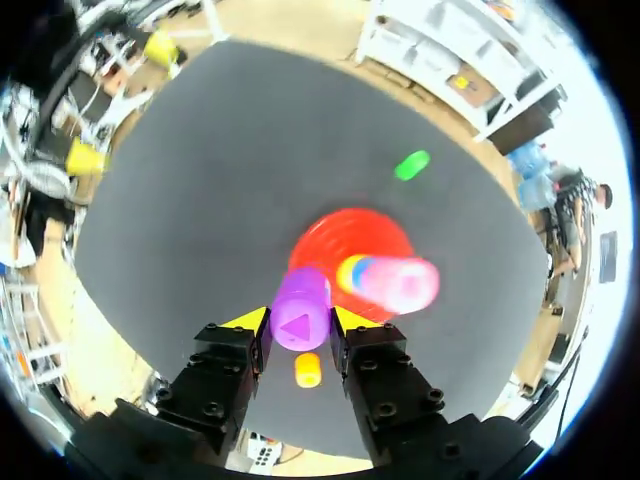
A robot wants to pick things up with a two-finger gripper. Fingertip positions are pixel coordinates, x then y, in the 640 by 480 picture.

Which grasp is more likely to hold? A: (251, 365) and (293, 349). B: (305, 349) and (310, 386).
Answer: B

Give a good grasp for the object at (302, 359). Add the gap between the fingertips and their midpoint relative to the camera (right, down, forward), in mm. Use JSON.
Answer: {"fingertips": [[287, 376], [328, 359]], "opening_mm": 63, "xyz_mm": [0, 185, 246]}

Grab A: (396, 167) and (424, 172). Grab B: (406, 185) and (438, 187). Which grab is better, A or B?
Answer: A

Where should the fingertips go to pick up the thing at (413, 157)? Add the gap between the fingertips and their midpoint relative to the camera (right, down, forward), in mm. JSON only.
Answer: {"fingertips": [[400, 155], [419, 179]], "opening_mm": 47, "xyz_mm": [154, -100, 284]}

